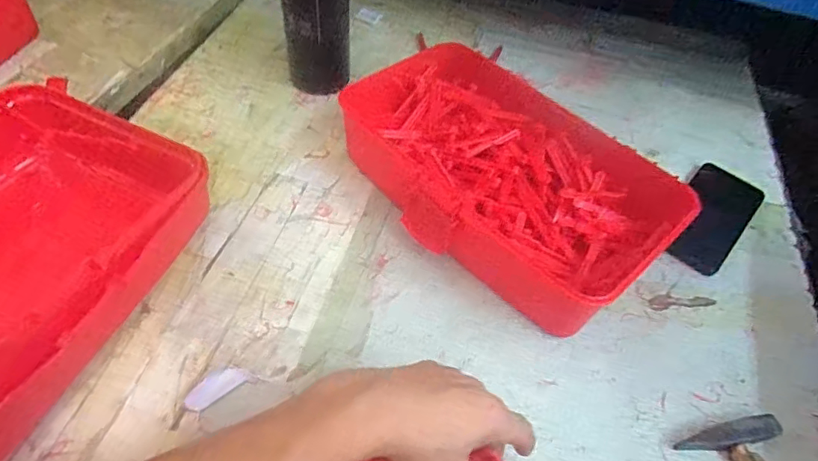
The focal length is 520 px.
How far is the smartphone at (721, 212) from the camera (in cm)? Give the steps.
Opposite edges: (736, 176), (682, 262)
True span across the line of sight ~ 11.9 cm
Apparent span = sqrt((736 - 682)**2 + (262 - 176)**2) = 102 px
Distance = focal length * true span / apparent span = 520 * 11.9 / 102 = 60.7 cm
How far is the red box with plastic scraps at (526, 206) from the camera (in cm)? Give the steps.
Opposite edges: (362, 78), (640, 275)
True span across the line of sight ~ 37.1 cm
Apparent span = sqrt((640 - 362)**2 + (275 - 78)**2) = 341 px
Distance = focal length * true span / apparent span = 520 * 37.1 / 341 = 56.6 cm
